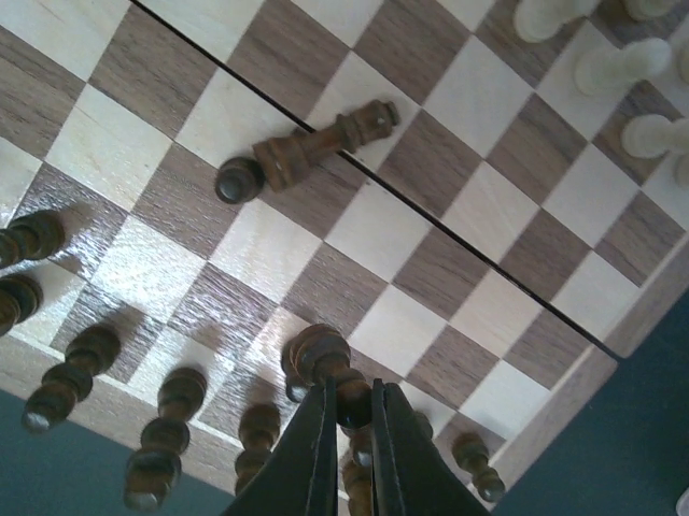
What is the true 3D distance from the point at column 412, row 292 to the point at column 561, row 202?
6.7 centimeters
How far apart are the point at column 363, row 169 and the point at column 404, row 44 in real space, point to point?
4.3 centimeters
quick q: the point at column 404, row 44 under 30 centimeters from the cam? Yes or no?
yes
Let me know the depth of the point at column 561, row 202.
16.2 centimeters
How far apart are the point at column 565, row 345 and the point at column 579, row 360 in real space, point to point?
1.1 centimeters
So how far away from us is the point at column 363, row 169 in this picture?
15.0 centimeters
